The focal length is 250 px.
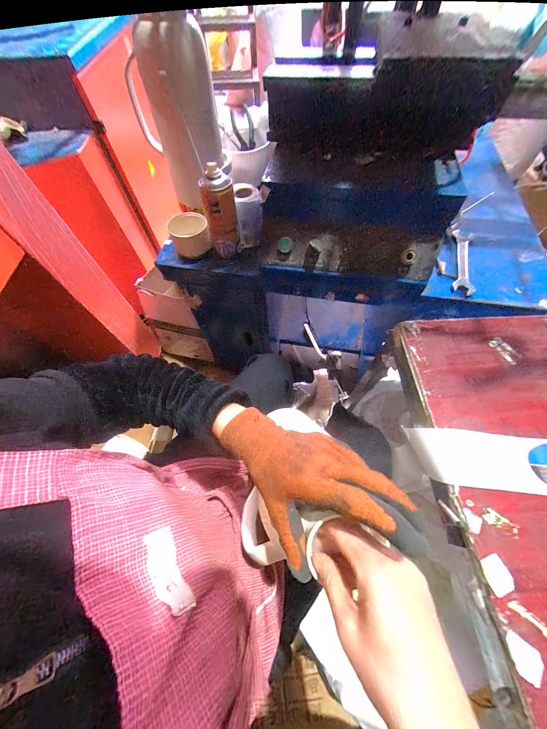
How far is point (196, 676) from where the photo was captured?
16.0 cm

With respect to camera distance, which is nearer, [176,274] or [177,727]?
[177,727]

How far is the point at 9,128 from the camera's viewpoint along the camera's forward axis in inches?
27.64

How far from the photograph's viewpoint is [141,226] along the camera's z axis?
1.096m

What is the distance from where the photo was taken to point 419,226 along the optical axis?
43.9 cm

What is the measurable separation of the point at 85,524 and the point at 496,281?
0.754m

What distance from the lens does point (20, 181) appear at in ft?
1.638

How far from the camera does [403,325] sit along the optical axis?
456 mm

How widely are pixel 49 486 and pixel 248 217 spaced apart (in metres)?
0.581

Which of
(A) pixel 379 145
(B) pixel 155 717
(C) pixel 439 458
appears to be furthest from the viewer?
(A) pixel 379 145

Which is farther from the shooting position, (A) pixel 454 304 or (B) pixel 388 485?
(A) pixel 454 304

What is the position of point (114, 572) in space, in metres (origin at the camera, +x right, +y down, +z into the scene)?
(-0.112, 0.145, 0.173)

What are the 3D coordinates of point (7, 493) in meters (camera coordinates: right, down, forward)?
(-0.168, 0.082, 0.156)

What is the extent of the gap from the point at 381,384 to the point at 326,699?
623 mm

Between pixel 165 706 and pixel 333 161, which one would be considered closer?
pixel 165 706

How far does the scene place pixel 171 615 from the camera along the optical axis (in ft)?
0.557

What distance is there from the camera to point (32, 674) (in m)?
0.114

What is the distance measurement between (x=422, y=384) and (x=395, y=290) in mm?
222

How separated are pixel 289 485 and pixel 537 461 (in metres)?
0.381

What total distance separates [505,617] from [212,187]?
0.729 m

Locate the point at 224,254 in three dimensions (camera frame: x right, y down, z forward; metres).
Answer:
(-0.112, -0.255, 0.572)

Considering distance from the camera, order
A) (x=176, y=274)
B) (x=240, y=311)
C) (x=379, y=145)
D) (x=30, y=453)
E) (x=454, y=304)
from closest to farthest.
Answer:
(x=30, y=453)
(x=379, y=145)
(x=454, y=304)
(x=176, y=274)
(x=240, y=311)

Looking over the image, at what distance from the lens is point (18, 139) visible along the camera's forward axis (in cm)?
72.5
